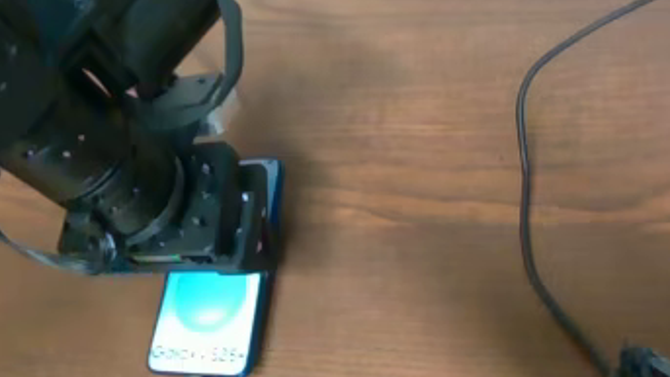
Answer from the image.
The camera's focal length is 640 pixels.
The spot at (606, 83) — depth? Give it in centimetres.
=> 48.6
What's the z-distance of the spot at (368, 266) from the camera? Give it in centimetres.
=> 42.6
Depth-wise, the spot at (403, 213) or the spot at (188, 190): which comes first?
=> spot at (188, 190)
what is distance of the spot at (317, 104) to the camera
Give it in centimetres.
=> 51.2
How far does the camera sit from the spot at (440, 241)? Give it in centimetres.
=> 43.1
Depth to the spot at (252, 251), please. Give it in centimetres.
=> 34.6
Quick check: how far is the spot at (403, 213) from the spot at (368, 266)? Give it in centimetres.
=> 4.7
